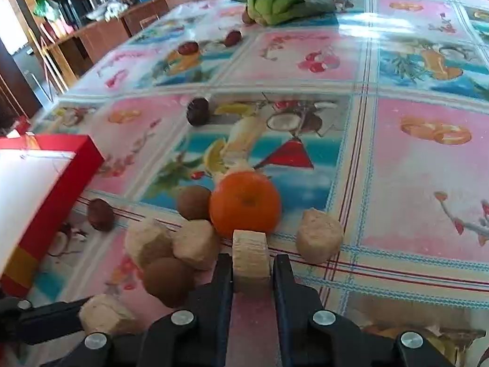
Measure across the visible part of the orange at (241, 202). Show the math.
Physical size ≈ 3.6 cm
Edges: (208, 207), (280, 198)
Apparent size = √((280 − 208)² + (207 − 198)²) = 73 px
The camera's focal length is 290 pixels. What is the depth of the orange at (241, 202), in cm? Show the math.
Distance from the camera = focal length × physical size ÷ apparent size = 290 × 3.6 ÷ 73 = 14.3 cm
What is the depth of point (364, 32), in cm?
29.0
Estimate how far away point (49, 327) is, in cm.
10.5
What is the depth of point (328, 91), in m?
0.220
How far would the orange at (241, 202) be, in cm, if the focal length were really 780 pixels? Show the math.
Distance from the camera = focal length × physical size ÷ apparent size = 780 × 3.6 ÷ 73 = 38.5 cm
